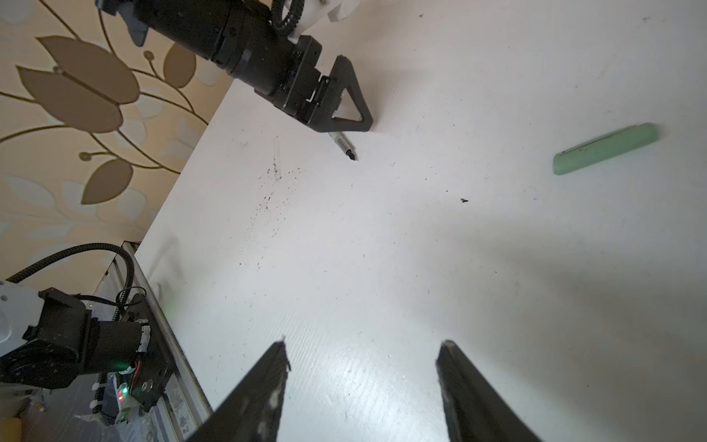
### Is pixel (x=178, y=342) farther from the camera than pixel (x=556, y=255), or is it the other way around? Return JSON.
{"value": "pixel (x=178, y=342)"}

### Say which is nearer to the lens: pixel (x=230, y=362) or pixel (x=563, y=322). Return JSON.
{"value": "pixel (x=563, y=322)"}

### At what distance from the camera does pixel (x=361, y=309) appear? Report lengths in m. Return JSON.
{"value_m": 0.232}

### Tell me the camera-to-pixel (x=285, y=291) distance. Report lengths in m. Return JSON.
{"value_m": 0.286}

